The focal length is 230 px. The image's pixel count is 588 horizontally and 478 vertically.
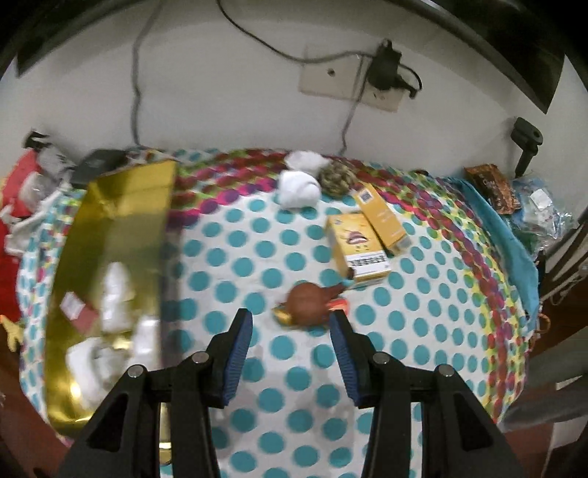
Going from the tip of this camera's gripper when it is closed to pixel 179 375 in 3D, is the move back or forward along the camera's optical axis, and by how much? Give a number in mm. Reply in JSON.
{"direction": "back", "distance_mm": 67}

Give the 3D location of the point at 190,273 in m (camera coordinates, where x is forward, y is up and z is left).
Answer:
(0.233, -0.022, 0.112)

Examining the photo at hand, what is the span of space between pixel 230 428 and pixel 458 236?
435mm

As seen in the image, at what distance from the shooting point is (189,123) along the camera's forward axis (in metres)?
0.321

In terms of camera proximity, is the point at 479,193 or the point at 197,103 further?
the point at 479,193

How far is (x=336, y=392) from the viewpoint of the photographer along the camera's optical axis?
183 mm

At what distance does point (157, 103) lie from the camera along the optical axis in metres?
0.274

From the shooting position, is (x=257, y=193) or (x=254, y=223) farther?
(x=257, y=193)

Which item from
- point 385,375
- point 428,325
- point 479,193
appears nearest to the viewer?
point 385,375

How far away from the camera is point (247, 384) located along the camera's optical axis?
0.180 m

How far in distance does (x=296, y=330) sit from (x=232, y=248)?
4.66 inches

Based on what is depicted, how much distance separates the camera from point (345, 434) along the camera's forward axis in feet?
0.522

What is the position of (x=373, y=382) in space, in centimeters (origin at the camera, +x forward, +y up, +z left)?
(6.7, -4.6, -2.9)

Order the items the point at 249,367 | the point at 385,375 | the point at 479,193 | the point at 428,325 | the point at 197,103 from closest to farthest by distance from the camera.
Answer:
the point at 385,375 → the point at 249,367 → the point at 428,325 → the point at 197,103 → the point at 479,193

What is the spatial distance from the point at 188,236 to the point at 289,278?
0.135 meters

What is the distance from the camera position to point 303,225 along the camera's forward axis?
0.947 ft

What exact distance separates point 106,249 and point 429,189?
56.6 centimetres

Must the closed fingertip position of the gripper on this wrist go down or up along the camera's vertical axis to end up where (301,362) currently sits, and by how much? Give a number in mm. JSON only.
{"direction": "down", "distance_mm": 69}

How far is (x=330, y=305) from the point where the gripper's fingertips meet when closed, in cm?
8.1

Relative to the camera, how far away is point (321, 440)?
155 millimetres

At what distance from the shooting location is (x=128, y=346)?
0.499 feet

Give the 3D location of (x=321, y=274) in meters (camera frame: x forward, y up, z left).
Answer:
(0.253, -0.023, -0.034)

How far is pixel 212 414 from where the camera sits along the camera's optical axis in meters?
0.159

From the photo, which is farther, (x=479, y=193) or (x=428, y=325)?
(x=479, y=193)

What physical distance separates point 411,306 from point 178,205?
332 millimetres

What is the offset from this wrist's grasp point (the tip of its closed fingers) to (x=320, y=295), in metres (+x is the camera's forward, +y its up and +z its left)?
(0.070, -0.003, -0.027)

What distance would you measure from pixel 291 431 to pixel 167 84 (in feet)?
1.613
